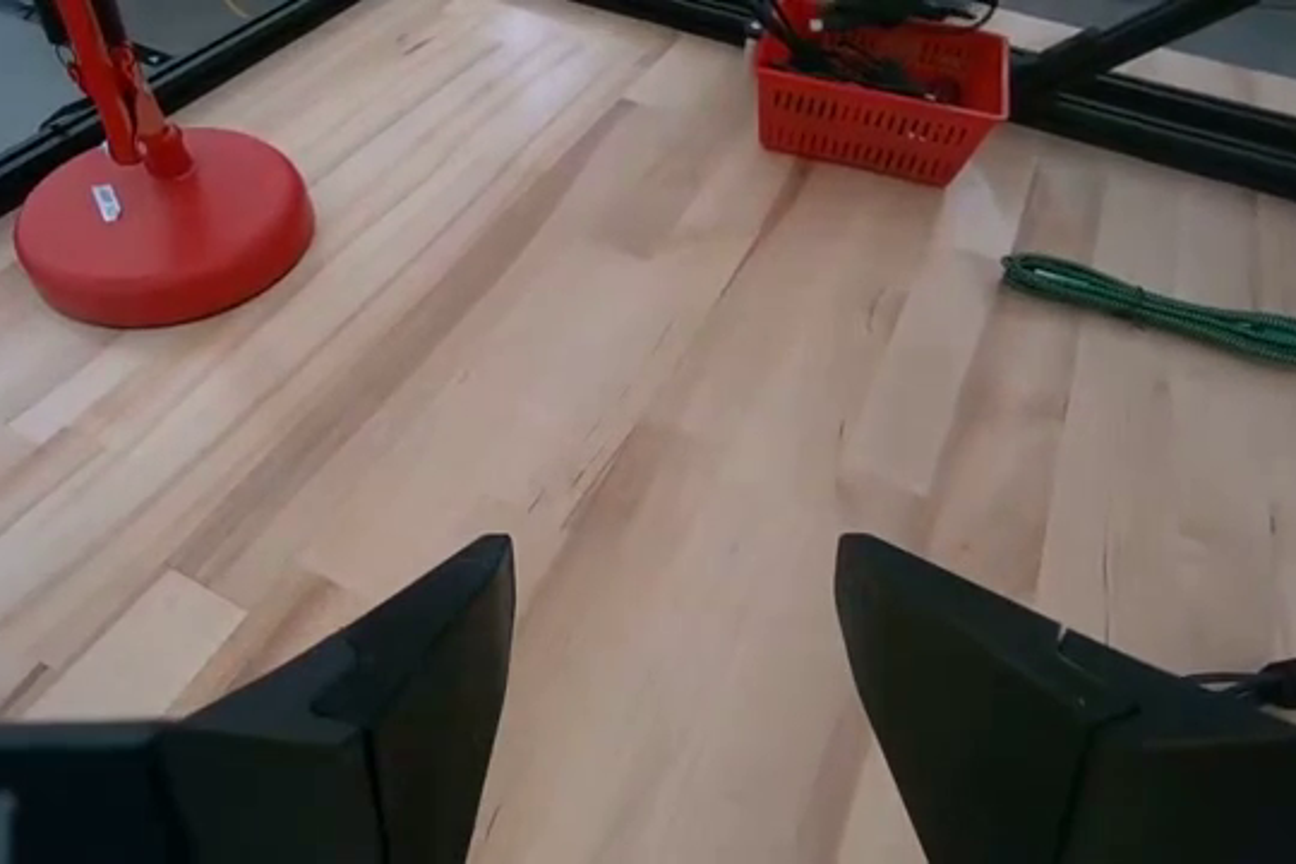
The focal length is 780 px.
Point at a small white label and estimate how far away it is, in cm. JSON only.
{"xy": [106, 200], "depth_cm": 41.5}
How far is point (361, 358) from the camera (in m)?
0.389
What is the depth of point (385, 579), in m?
0.316
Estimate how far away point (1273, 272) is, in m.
0.465
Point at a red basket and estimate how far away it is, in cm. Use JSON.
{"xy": [848, 123], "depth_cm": 48.4}
